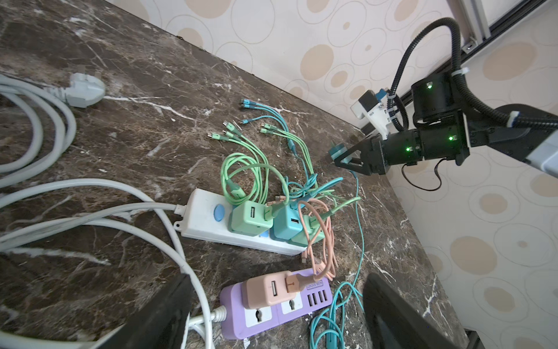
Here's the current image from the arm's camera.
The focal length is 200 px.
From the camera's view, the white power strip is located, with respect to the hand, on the left.
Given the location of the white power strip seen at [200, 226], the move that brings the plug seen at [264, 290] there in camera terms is 7.6 cm left, 4.8 cm up and 3.8 cm forward.
